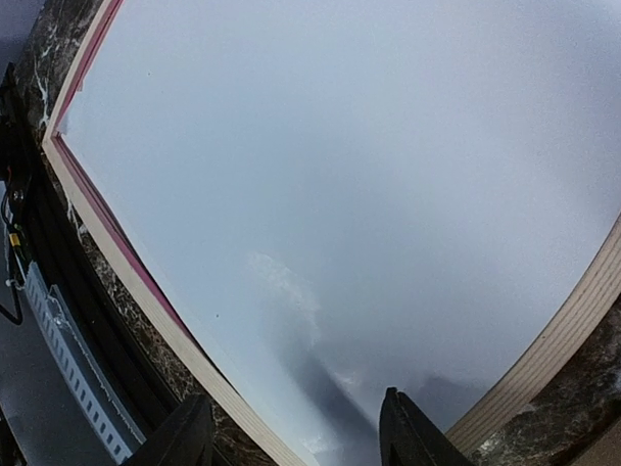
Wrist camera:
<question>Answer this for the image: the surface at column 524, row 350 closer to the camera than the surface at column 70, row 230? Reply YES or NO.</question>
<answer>YES</answer>
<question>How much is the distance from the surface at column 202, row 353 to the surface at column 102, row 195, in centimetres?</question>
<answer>~12.0 centimetres</answer>
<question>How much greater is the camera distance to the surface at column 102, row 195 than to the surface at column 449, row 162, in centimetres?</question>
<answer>~8.2 centimetres</answer>
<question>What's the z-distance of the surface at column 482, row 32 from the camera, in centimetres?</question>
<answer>~10.2 centimetres</answer>
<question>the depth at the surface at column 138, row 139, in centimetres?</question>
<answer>~17.6 centimetres</answer>
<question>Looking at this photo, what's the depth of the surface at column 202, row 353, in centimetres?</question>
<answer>~14.4 centimetres</answer>
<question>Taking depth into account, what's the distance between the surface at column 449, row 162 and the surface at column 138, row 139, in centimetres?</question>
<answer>~16.1 centimetres</answer>
